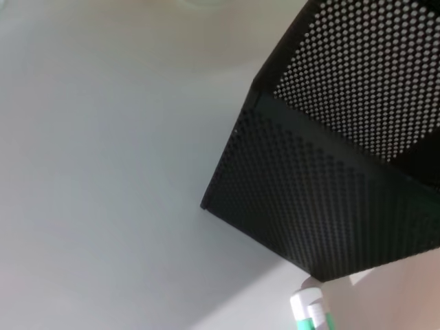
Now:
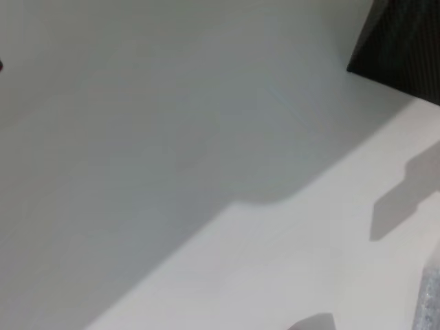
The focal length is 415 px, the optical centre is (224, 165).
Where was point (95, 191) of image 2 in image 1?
out of view
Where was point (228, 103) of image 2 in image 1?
[34, 223]
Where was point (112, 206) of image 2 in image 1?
out of view
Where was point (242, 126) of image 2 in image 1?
[45, 261]
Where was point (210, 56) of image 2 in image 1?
[28, 150]
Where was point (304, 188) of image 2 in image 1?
out of view
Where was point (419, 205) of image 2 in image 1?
out of view
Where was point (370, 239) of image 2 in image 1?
out of view
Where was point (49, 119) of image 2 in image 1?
out of view
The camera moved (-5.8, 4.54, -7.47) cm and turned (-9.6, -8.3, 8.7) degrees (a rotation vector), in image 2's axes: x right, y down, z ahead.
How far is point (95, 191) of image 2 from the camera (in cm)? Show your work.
Same point in image 1: out of view, so can't triangulate
Depth: about 26.3 cm
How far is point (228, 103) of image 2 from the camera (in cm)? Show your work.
Same point in image 1: (34, 223)
Lens distortion: small
Without the rotation = (34, 223) rotated by (9.6, 8.3, -8.7) degrees = (110, 174)
Shift in x = 110 - 228 = -118 px
Pixels from centre = 110 - 224 = -114 px
Depth = (focal length * move right - pixels from centre * move ahead) / shift = (415 * (-5.8) - (-114) * (-7.47)) / (-118) = (-2407 - 851.58) / (-118) = -3258.58 / (-118) = 27.6 cm
